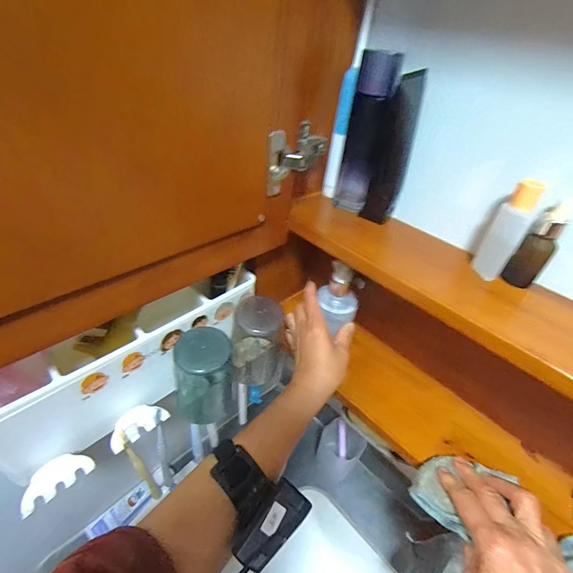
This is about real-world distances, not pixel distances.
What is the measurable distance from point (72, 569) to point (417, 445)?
12.96 inches

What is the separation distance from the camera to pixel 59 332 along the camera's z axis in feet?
0.784

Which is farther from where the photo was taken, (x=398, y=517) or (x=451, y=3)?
(x=398, y=517)

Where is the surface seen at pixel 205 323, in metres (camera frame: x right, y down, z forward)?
(-0.095, 0.043, 0.381)

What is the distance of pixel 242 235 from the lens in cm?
32.9

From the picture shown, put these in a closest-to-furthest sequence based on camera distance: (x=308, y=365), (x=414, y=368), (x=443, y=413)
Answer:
(x=308, y=365) → (x=443, y=413) → (x=414, y=368)

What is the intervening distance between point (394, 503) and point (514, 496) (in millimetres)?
367

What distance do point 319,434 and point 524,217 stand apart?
496 millimetres

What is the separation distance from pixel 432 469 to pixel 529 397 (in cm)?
16.9

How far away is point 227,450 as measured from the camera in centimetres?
31.2

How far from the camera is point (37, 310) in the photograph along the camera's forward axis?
215mm

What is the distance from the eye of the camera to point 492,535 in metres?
0.260

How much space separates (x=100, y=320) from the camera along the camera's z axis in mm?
259

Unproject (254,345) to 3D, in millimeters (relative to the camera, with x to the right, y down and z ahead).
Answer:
(-43, 80, 436)

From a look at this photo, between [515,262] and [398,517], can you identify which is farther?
[398,517]

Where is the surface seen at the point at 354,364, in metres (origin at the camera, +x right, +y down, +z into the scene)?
(0.090, 0.104, 0.431)

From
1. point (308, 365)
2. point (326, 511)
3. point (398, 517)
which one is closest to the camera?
point (308, 365)

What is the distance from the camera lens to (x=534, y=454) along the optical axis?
0.368 m

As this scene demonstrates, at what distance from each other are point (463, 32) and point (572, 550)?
535 millimetres

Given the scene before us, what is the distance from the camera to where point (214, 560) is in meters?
0.274

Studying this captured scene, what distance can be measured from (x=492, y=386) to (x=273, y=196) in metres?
0.369

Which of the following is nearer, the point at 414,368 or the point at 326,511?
the point at 414,368

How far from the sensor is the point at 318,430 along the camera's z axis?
0.616 m
